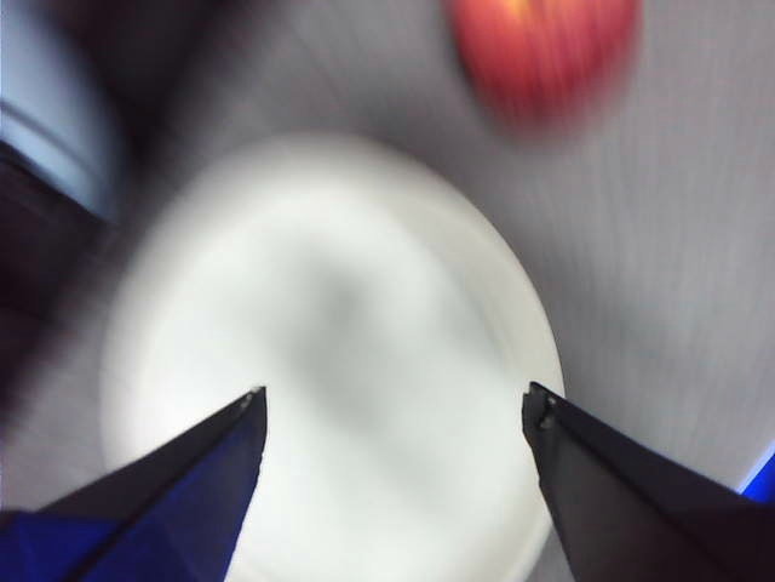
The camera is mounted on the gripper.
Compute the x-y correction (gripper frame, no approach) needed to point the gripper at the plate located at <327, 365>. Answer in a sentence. To center the plate located at <327, 365> on the tool axis, the gripper moves 3.5 cm to the left and 5.6 cm down.
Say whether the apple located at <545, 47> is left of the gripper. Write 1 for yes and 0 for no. 0
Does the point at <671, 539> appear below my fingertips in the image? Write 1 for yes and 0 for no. 1.
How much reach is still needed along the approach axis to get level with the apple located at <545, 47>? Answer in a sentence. Measured along the approach axis, the fingertips are short of the apple located at <545, 47> by 11.3 cm.
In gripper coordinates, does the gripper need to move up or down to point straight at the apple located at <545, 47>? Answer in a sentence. In the end effector's frame, pointing straight at the apple located at <545, 47> requires the gripper to move up.
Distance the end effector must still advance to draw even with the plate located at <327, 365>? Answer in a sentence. The forward offset of the plate located at <327, 365> from the gripper's fingertips along the gripper's pointing direction is 13.3 cm.
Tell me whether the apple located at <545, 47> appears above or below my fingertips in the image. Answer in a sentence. In the image, the apple located at <545, 47> is above the fingertips.
